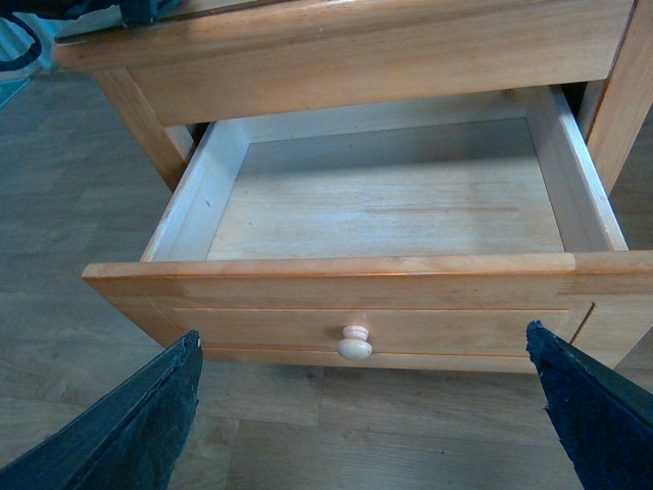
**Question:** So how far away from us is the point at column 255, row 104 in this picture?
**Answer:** 35.3 cm

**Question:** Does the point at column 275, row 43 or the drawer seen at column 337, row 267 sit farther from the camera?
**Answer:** the point at column 275, row 43

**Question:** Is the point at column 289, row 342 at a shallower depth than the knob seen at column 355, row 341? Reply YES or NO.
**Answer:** NO

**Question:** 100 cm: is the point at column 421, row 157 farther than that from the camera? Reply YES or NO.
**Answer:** NO

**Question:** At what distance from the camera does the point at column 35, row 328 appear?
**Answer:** 83.6 cm

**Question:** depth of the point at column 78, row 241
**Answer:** 97.5 cm

